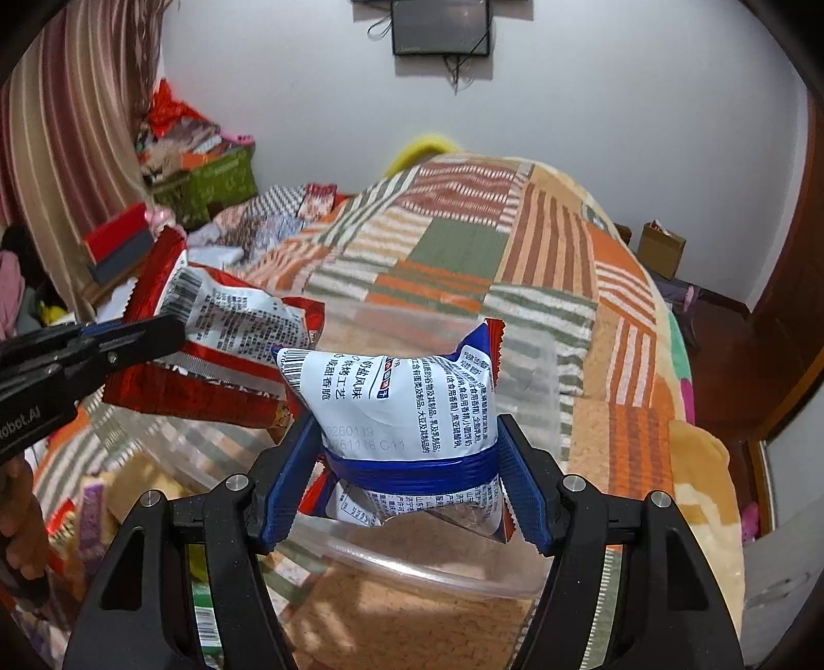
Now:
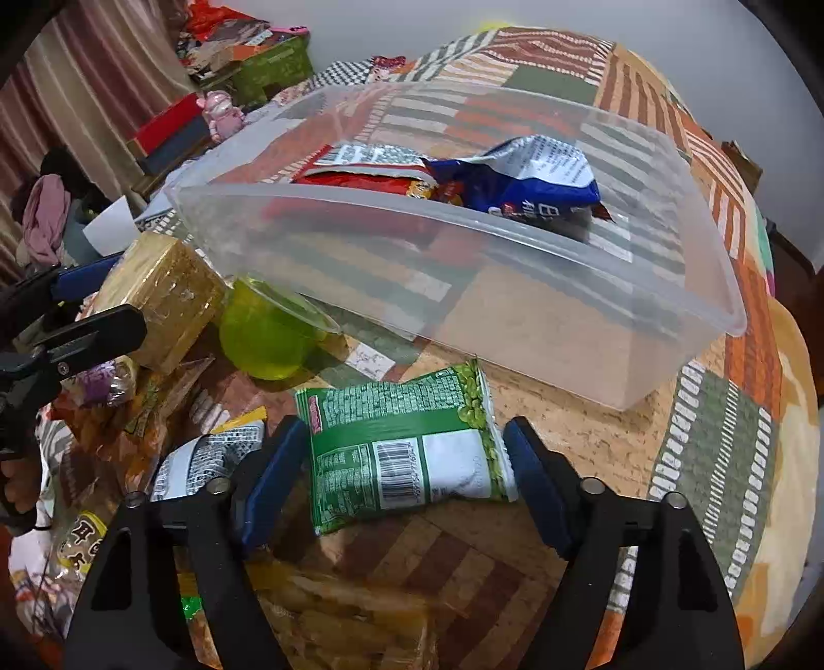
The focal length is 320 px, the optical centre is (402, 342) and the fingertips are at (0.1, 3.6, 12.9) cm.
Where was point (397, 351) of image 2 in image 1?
[311, 565]
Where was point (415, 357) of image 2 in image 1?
[324, 570]
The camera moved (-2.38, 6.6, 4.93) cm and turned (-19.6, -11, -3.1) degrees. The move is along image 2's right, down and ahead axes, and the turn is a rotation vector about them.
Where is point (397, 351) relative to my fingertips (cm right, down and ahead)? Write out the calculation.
Match in image 1: (311, 565)
Lens distortion: too large to triangulate
Depth ≈ 14.2 cm
Right of the camera = (x - centre x) · depth / focal length = (397 - 402) · 14.2 / 320 = -0.2 cm
Down from the camera = (y - centre y) · depth / focal length = (351 - 342) · 14.2 / 320 = 0.4 cm
From the fingertips = (right, down, depth) - fingertips = (-0.2, 0.4, 14.2) - (0.1, 3.6, 12.9) = (-0.3, -3.2, 1.3) cm
If I closed now, would that point be between the fingertips? no
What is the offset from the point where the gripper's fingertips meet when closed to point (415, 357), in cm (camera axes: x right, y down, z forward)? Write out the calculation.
Match in image 1: (324, 570)
Lens distortion: too large to triangulate
Depth ≈ 13.9 cm
Right of the camera = (x - centre x) · depth / focal length = (415 - 402) · 13.9 / 320 = 0.6 cm
Down from the camera = (y - centre y) · depth / focal length = (357 - 342) · 13.9 / 320 = 0.7 cm
From the fingertips = (right, down, depth) - fingertips = (0.6, 0.7, 13.9) - (0.1, 3.6, 12.9) = (0.5, -2.9, 1.0) cm
If I closed now, would that point be between the fingertips? no
